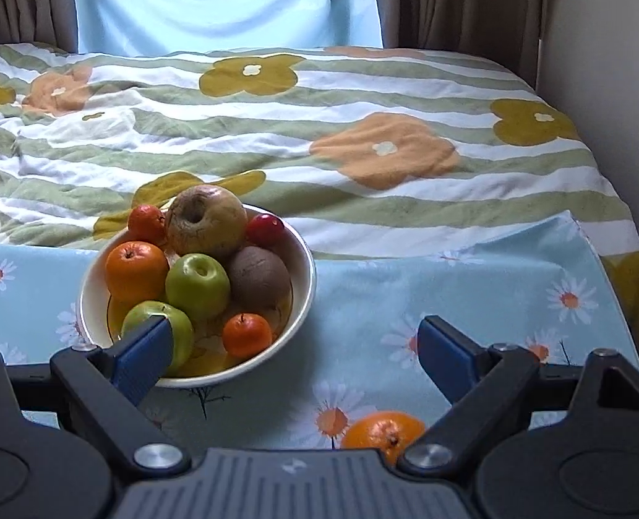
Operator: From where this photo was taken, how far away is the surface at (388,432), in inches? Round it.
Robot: Around 10 inches.
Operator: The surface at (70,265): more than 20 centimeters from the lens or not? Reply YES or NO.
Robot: YES.
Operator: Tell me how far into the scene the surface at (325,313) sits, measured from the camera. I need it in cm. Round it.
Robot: Around 38 centimeters.
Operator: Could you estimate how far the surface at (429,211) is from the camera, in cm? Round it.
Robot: Around 74 centimeters.
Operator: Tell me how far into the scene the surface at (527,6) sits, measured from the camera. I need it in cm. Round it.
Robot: Around 117 centimeters.
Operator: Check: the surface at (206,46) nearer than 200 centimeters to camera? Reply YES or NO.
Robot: YES.
